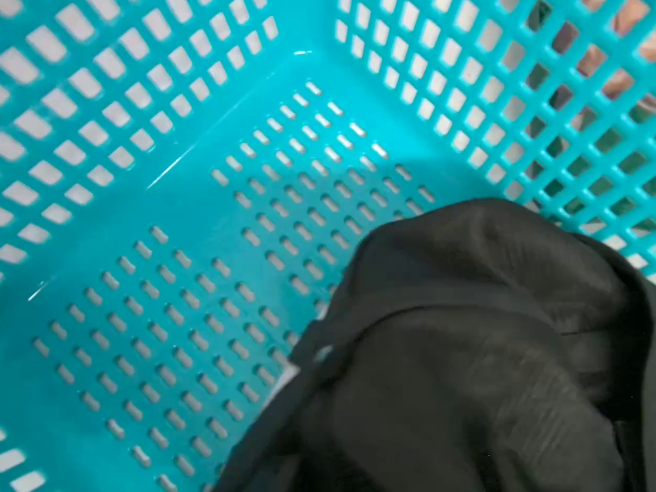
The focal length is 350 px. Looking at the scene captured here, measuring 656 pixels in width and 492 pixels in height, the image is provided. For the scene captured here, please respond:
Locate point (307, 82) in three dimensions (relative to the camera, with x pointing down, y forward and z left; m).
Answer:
(-0.092, 0.220, 0.010)

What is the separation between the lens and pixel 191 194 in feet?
0.68

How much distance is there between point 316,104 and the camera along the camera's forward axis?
0.22 meters

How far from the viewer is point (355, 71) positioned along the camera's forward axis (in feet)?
0.70

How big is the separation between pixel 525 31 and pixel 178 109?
0.17 meters

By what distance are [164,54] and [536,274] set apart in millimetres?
188

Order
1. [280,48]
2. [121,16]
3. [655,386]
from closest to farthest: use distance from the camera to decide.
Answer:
1. [655,386]
2. [121,16]
3. [280,48]

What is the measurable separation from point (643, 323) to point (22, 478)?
26.6 cm

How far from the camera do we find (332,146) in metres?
0.21

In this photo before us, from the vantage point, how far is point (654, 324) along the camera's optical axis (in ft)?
0.36

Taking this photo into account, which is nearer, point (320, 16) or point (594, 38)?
point (594, 38)

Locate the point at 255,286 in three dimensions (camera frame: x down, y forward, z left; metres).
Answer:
(0.022, 0.194, 0.037)

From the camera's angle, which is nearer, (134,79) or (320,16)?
(134,79)

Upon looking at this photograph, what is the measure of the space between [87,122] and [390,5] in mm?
167

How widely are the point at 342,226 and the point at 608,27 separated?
0.443 feet

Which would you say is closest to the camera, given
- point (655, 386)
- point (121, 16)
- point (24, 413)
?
point (655, 386)

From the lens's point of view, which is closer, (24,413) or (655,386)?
(655,386)

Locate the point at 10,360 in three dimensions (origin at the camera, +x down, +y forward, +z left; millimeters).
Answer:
(53, 188, 155)

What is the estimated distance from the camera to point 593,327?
12.3cm

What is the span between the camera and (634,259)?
0.15 metres

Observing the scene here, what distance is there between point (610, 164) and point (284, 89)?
173 millimetres

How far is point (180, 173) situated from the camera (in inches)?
8.28

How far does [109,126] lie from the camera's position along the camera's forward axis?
0.595 ft
